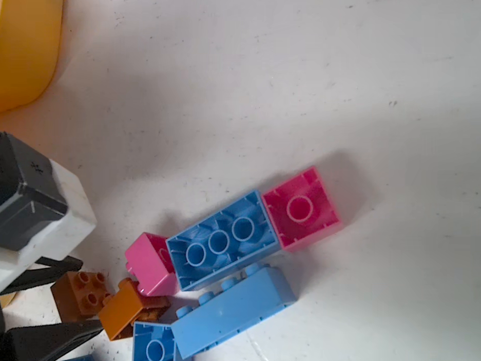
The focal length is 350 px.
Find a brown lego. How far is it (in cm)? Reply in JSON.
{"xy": [79, 291], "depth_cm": 23.8}
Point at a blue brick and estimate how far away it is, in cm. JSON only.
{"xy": [233, 238], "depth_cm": 19.9}
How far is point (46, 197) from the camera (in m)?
0.128
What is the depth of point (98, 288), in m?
0.252
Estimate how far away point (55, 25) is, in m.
0.310
